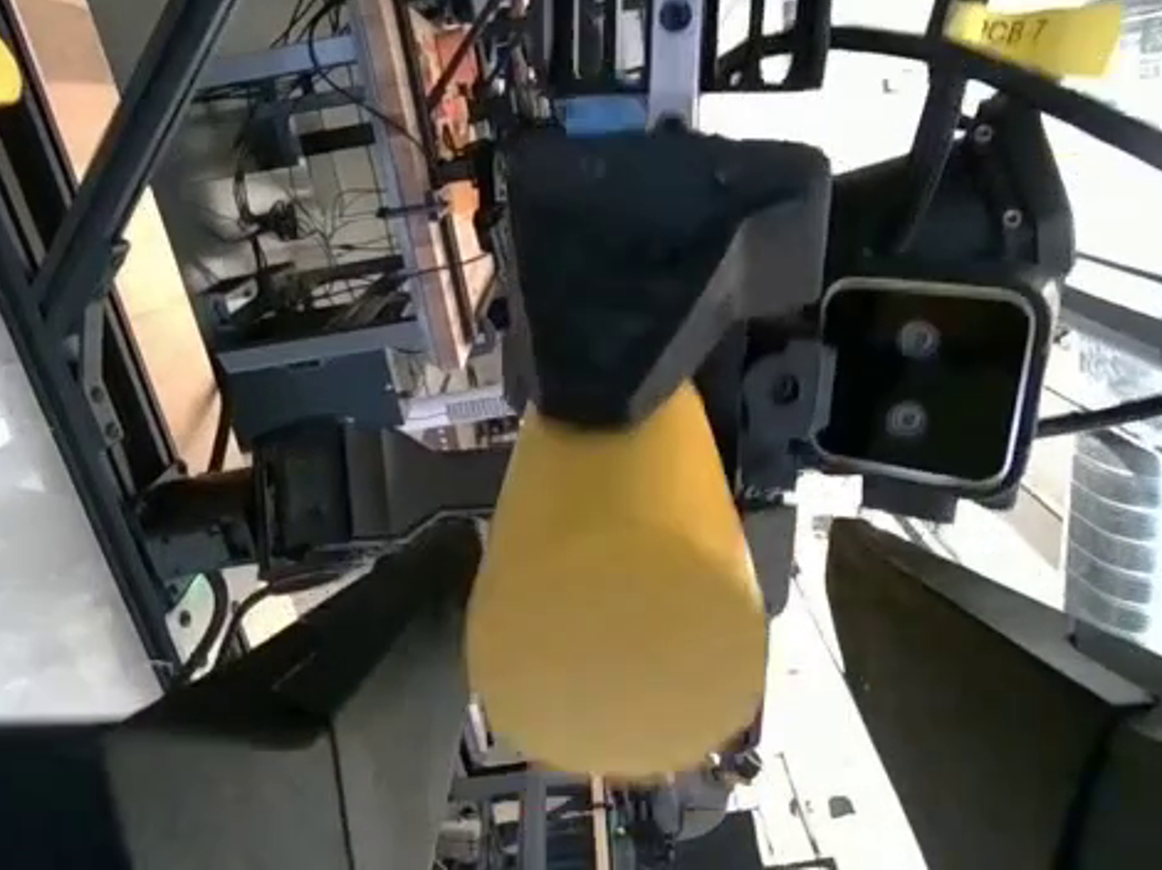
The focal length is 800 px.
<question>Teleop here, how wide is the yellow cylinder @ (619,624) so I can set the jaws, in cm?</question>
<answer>~2.7 cm</answer>
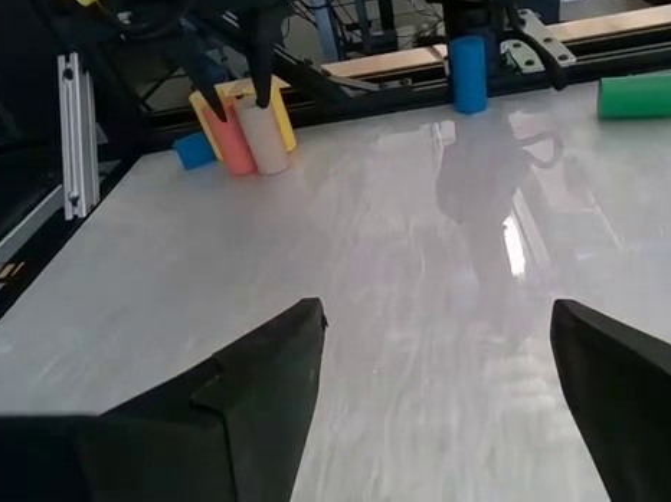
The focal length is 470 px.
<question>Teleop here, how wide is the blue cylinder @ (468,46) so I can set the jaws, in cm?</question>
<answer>~3.0 cm</answer>
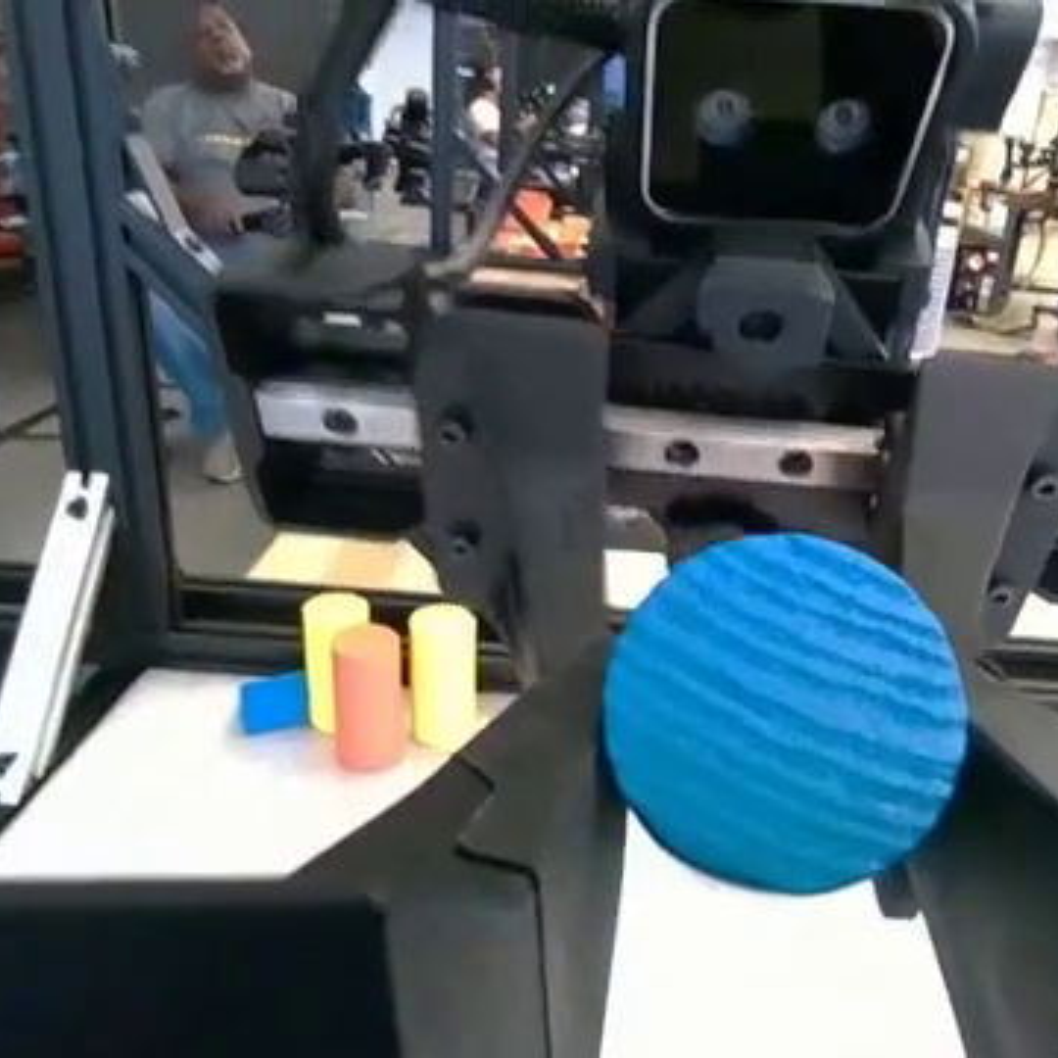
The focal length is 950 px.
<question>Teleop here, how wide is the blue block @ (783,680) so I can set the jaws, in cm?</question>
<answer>~3.0 cm</answer>
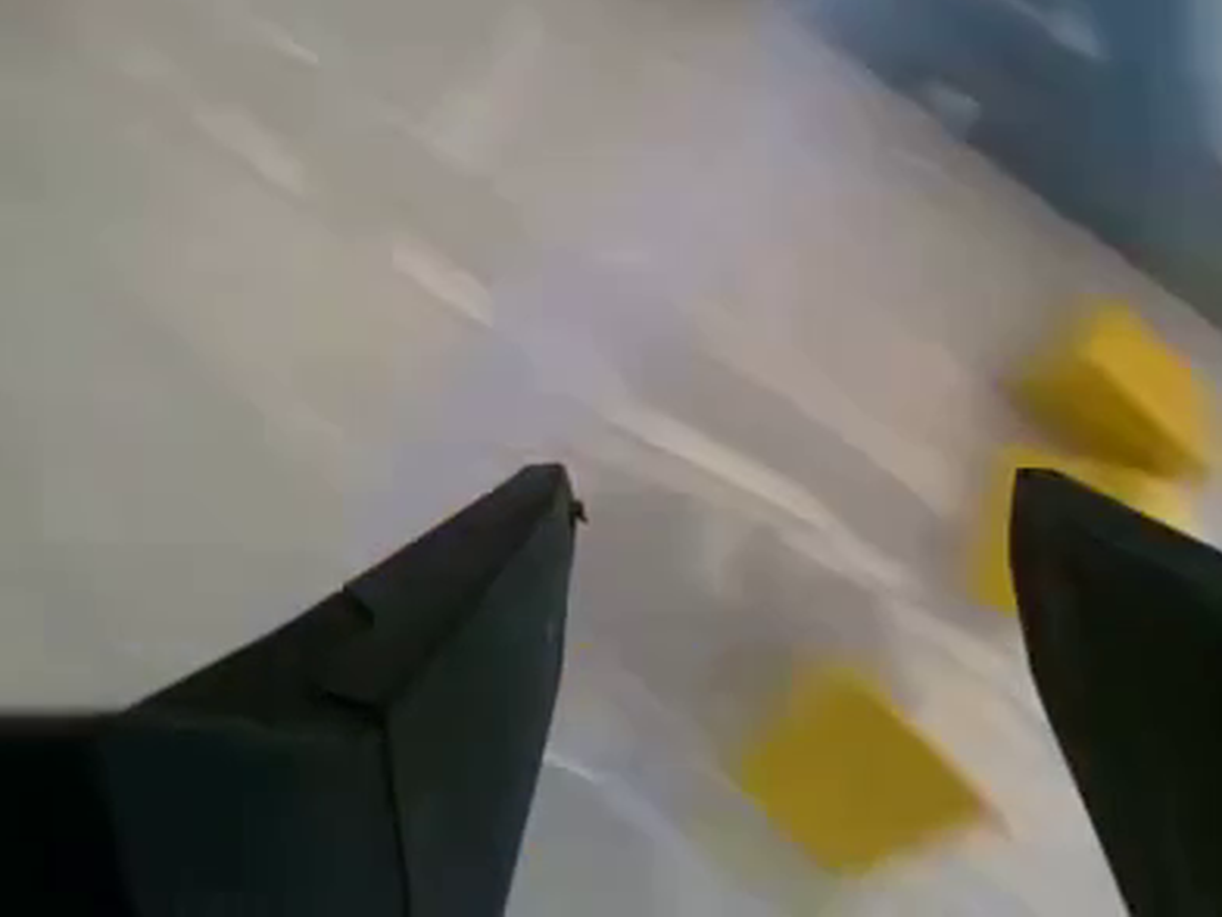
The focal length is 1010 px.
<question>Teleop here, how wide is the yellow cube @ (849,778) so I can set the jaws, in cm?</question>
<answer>~3.2 cm</answer>
